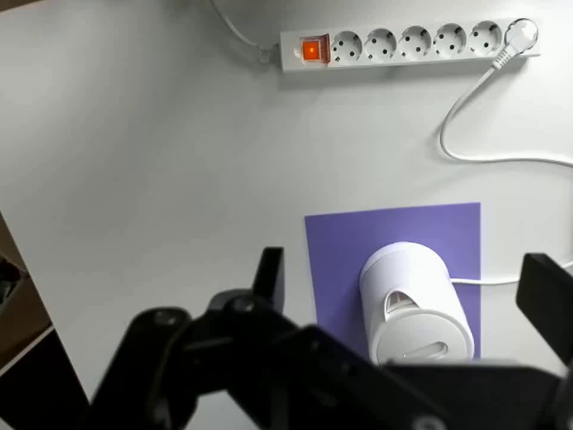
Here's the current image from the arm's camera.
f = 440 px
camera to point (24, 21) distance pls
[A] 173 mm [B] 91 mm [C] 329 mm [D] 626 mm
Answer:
D
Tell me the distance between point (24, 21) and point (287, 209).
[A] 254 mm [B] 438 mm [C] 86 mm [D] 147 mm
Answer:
B
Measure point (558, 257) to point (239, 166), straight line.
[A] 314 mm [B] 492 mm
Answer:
B
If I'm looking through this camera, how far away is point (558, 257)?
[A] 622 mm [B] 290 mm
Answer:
A
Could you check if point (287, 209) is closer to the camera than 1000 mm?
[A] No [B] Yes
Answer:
B
